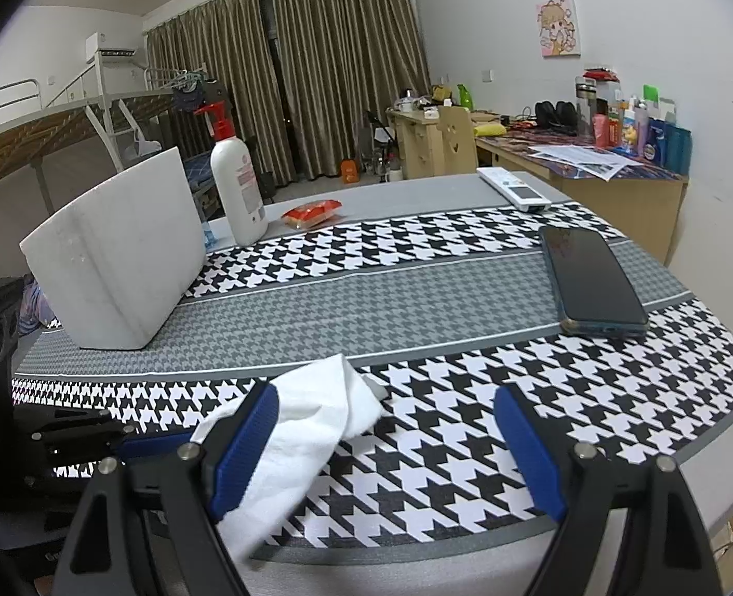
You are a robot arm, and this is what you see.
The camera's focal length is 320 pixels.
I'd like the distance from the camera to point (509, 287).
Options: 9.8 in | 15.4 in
9.8 in
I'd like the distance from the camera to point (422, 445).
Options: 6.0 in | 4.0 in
6.0 in
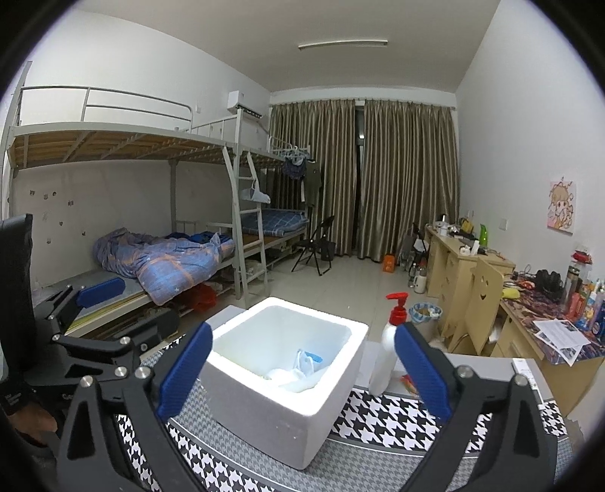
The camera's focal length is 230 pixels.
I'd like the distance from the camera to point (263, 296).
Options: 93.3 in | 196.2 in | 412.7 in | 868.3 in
93.3 in
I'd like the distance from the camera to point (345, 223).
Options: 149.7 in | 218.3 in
149.7 in
